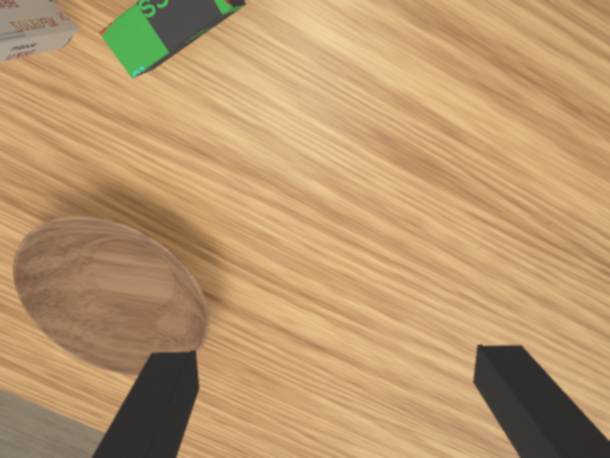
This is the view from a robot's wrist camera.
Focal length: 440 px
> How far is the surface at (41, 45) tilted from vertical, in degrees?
Around 0°.
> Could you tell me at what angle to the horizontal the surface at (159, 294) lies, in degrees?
Around 0°.
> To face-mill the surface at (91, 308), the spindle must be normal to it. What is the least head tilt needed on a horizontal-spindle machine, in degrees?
Around 52°.
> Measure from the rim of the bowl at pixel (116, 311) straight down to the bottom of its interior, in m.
Around 0.038 m.
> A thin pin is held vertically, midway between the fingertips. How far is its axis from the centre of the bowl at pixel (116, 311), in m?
Around 0.228 m.
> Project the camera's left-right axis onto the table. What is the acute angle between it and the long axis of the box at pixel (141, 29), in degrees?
Around 30°.
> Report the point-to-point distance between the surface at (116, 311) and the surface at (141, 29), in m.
Around 0.252 m.
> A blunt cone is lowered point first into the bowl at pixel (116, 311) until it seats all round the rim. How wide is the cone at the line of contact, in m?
Around 0.155 m.
